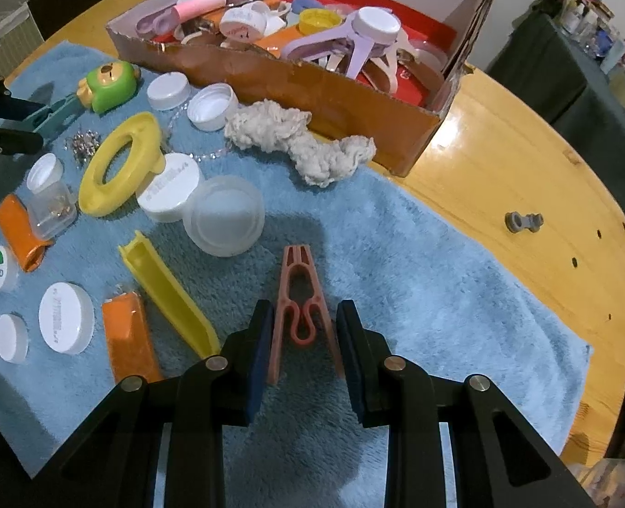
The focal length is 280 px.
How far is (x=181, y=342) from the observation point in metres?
0.119

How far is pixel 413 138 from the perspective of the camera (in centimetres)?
13.1

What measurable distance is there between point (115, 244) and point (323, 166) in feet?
0.392

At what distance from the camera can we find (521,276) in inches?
6.11

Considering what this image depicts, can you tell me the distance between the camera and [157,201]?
0.420 feet

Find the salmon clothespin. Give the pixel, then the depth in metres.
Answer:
(302, 306), 0.127 metres

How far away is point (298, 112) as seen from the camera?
142 millimetres

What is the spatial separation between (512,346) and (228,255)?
0.168 m

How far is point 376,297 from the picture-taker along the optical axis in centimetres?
13.3

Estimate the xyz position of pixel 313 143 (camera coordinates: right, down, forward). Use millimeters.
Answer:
(1, -54, 133)

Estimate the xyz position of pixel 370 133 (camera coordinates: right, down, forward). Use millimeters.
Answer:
(31, -64, 141)

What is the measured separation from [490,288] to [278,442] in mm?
135

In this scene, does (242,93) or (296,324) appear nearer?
(296,324)

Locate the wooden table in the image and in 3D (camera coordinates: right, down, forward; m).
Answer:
[535,164], at (0.208, -0.078, 0.193)

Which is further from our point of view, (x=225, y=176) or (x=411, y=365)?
(x=225, y=176)

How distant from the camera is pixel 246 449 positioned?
0.349 feet

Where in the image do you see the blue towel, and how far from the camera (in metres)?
(420, 274), 0.136 metres

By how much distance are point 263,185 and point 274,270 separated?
4.7 centimetres

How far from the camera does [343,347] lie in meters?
0.101

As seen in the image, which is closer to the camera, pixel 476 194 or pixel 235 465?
pixel 235 465
